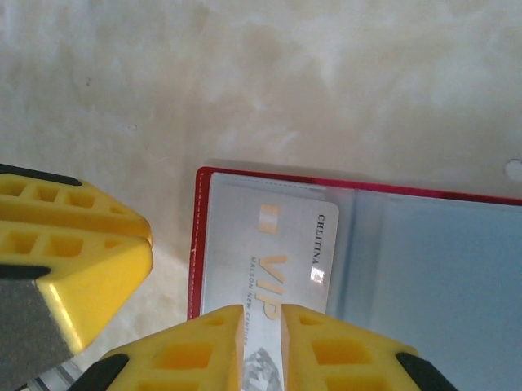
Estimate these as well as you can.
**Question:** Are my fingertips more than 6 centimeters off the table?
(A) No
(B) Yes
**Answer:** A

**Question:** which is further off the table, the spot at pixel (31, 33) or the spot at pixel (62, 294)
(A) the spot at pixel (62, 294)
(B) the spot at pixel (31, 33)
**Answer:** A

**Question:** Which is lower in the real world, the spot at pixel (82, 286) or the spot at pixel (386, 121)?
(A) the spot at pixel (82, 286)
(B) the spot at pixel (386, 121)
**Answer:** B

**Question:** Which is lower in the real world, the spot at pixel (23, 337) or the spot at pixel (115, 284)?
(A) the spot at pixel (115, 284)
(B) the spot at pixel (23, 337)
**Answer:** A

